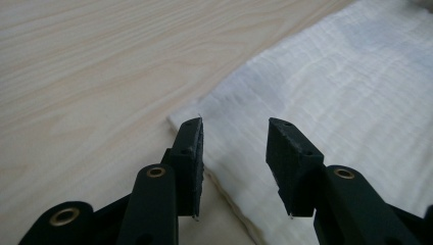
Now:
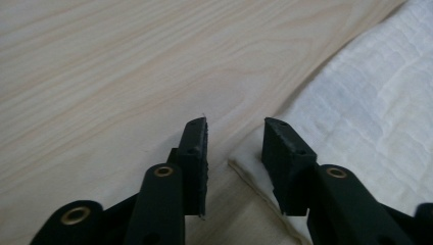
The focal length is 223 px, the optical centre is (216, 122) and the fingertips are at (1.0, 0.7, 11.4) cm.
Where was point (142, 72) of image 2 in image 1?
[110, 61]
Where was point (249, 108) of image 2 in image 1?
[189, 90]
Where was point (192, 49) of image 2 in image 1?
[152, 46]
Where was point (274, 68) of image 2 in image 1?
[214, 62]
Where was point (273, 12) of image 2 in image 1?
[220, 22]
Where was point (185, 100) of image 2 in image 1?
[141, 82]
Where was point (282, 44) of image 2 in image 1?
[222, 45]
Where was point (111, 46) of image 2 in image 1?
[88, 41]
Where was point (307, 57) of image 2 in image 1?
[242, 55]
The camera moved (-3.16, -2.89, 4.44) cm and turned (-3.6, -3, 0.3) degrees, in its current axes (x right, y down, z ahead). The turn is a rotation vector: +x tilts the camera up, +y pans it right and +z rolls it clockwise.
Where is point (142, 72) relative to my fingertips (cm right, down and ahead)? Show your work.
Same point in image 1: (110, 61)
Lens distortion: small
With the camera's turn undone = (110, 61) rotated by (3.6, 3, -0.3) degrees = (122, 48)
Disparity in y = 48 - 72 = -24 px
Pixels from centre = 48 - 122 = -74 px
Depth = (focal length * move down - pixels from centre * move ahead) / disparity = (223 * (-2.89) - (-74) * 4.44) / (-24) = (-644.47 - (-328.56)) / (-24) = -315.91 / (-24) = 13.2 cm
Right of the camera = (x - centre x) * depth / focal length = (142 - 216) * 13.2 / 223 = -4.4 cm
Down from the camera = (y - centre y) * depth / focal length = (72 - 122) * 13.2 / 223 = -3.0 cm
From the fingertips = (right, down, depth) - fingertips = (-4.4, -3.0, 13.2) - (1.0, 0.7, 11.4) = (-5.4, -3.7, 1.8) cm
Is that point where the fingertips would close? no
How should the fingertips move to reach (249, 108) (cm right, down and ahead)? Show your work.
Same point in image 1: (189, 90)
Lens distortion: small
With the camera's turn undone = (189, 90) rotated by (3.6, 3, -0.3) degrees = (200, 76)
Disparity in x = 200 - 249 = -49 px
Pixels from centre = 200 - 216 = -16 px
Depth = (focal length * move right - pixels from centre * move ahead) / disparity = (223 * (-3.16) - (-16) * 4.44) / (-49) = (-704.68 - (-71.04)) / (-49) = -633.64 / (-49) = 12.9 cm
Right of the camera = (x - centre x) * depth / focal length = (249 - 216) * 12.9 / 223 = 1.9 cm
Down from the camera = (y - centre y) * depth / focal length = (108 - 122) * 12.9 / 223 = -0.8 cm
From the fingertips = (right, down, depth) - fingertips = (1.9, -0.8, 12.9) - (1.0, 0.7, 11.4) = (0.9, -1.5, 1.5) cm
Is that point where the fingertips would close? no
